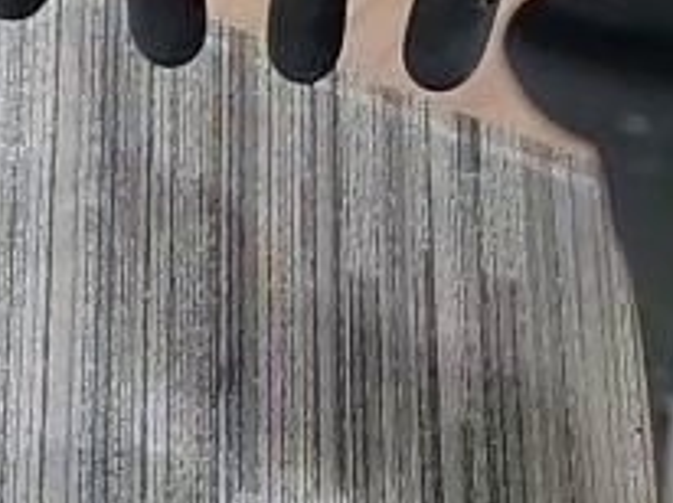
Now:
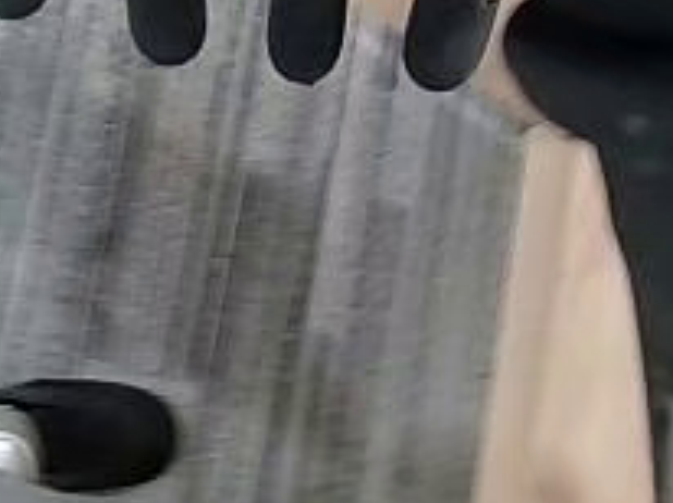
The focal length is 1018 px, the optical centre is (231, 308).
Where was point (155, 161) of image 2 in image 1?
[262, 288]
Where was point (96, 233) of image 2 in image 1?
[219, 368]
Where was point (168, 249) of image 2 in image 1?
[294, 370]
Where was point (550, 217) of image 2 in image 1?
hidden
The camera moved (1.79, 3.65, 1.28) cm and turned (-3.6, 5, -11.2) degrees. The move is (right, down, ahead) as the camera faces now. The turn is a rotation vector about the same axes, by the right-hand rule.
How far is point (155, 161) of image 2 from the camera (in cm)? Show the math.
Same point in image 1: (262, 288)
Lens distortion: small
Corrected for the turn = (262, 288) rotated by (3.6, -5, 11.2) degrees = (183, 222)
Shift in y = 222 − 161 = 61 px
Pixels from centre = 222 − 308 = -86 px
Depth = (focal length × move down − pixels from centre × move ahead) / shift = (1018 × 3.65 − (-86) × 1.28) / 61 = (3715.7 − (-110.08)) / 61 = 3825.78 / 61 = 62.7 cm
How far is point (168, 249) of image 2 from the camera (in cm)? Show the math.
Same point in image 1: (294, 370)
Lens distortion: small
Corrected for the turn = (294, 370) rotated by (3.6, -5, 11.2) degrees = (199, 309)
Shift in y = 309 − 249 = 60 px
Pixels from centre = 309 − 308 = 1 px
Depth = (focal length × move down − pixels from centre × move ahead) / shift = (1018 × 3.65 − 1 × 1.28) / 60 = (3715.7 − 1.28) / 60 = 3714.42 / 60 = 61.9 cm
